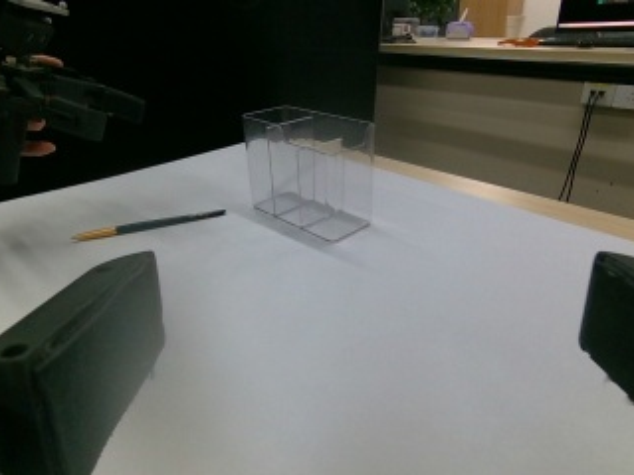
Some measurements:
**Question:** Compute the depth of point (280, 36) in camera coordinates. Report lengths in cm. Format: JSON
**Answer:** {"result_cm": 110.1}

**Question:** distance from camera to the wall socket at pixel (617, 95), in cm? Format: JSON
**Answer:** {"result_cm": 122.1}

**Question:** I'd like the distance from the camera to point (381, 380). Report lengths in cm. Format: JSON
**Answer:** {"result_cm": 25.0}

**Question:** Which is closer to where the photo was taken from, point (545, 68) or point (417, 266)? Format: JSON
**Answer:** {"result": "point (417, 266)"}

